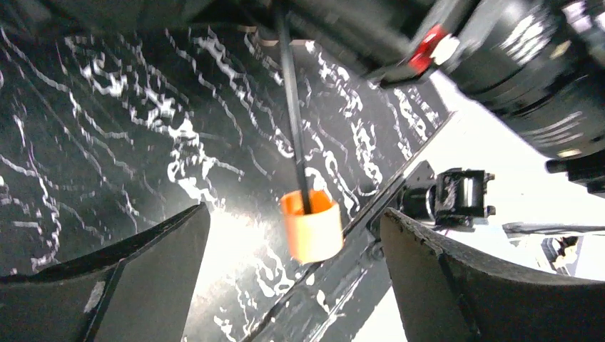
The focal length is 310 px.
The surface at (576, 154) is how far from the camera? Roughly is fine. Around 17 centimetres
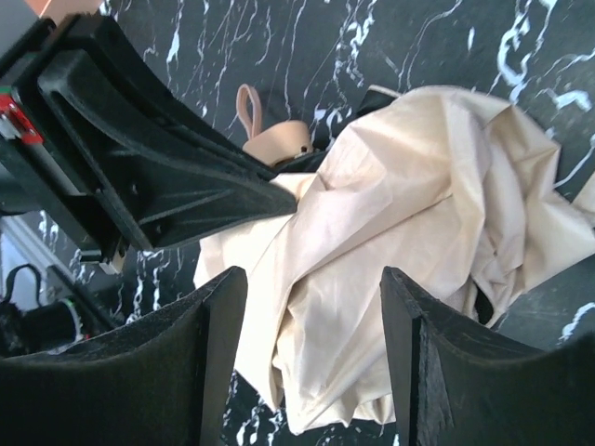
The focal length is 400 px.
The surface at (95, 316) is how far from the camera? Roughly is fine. Around 57 centimetres
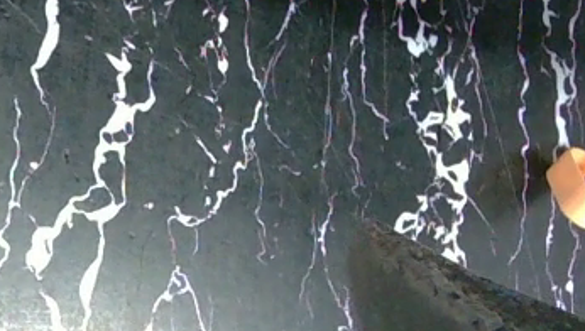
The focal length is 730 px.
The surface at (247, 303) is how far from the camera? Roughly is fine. Around 38 centimetres
